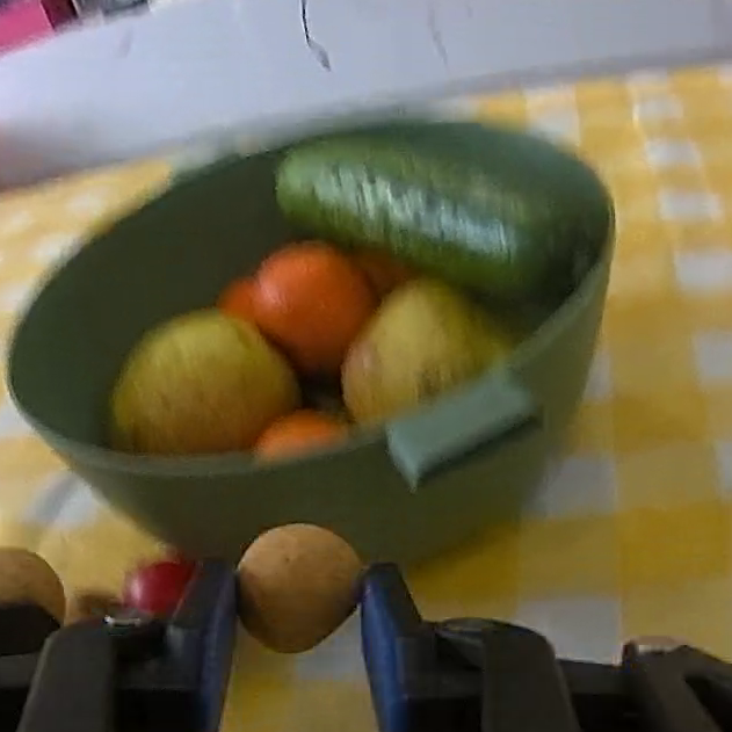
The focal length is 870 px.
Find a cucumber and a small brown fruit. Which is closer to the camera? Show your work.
Cucumber: pixel (459, 222), depth ≈ 23.6 cm
Small brown fruit: pixel (298, 578), depth ≈ 13.3 cm
Depths: 13.3 < 23.6
Closer to the camera: small brown fruit
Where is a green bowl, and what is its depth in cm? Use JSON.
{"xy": [420, 484], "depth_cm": 17.9}
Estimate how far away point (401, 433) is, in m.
0.186
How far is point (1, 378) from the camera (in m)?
0.424
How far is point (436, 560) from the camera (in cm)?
25.6
